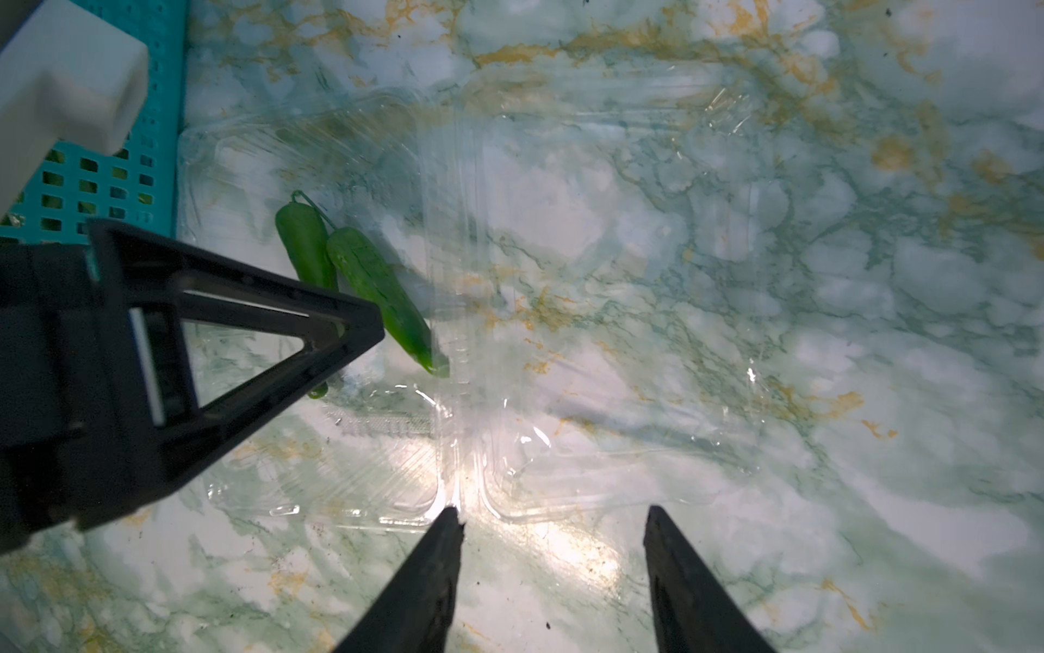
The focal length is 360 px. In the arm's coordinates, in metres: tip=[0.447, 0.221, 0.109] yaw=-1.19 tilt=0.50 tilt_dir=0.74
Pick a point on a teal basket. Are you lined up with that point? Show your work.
Teal basket: pixel (117, 175)
Spot straight below the gripper: (575, 427)
Offset right in the picture ≈ -0.268 m
Offset up in the picture ≈ 0.127 m
Picture right, in the arm's axes = (cos(yaw), sin(yaw)) = (cos(-1.19), sin(-1.19)) = (0.372, -0.928)
Picture up, in the arm's axes = (-sin(yaw), cos(yaw)) = (0.928, 0.372)
Move = offset right * picture right + offset up * picture up = -0.268 * (0.372, -0.928) + 0.127 * (0.928, 0.372) = (0.018, 0.296) m
Target = tip + move = (0.447, 0.221) + (0.018, 0.296) = (0.465, 0.517) m
Length of the move = sqrt(0.018^2 + 0.296^2) = 0.297 m
Lined up (within 0.02 m)? 0.297 >= 0.02, so no
